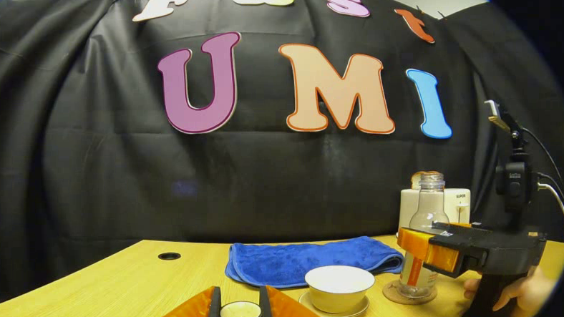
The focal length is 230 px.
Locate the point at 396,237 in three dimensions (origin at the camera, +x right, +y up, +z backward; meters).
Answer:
(0.363, -0.253, -0.605)

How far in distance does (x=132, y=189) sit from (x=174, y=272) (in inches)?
13.52

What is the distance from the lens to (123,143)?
1.814ft

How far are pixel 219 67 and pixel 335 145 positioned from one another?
1.244ft

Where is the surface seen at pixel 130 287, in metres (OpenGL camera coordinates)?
(-0.231, -0.226, -0.245)

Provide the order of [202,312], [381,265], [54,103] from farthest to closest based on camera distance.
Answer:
[54,103] → [381,265] → [202,312]

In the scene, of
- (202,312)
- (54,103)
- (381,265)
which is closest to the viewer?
(202,312)

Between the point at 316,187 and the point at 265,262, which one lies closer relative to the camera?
the point at 265,262

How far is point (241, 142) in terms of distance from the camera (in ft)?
1.958

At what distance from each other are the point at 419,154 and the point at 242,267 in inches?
25.20

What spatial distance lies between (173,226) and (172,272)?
25.7 cm

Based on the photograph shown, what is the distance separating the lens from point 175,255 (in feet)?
1.444

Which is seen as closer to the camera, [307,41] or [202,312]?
[202,312]

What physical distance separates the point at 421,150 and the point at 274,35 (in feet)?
2.005

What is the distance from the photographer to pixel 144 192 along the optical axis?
55.8 centimetres

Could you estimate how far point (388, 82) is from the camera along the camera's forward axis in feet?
2.186

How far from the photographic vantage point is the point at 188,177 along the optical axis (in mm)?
584

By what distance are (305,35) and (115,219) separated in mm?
877

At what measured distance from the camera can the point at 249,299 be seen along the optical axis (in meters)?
0.263

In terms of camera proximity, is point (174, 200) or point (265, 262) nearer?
point (265, 262)

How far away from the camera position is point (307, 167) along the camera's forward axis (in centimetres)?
60.9

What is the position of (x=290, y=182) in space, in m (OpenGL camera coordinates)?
(0.025, -0.073, -0.606)

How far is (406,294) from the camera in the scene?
0.235m
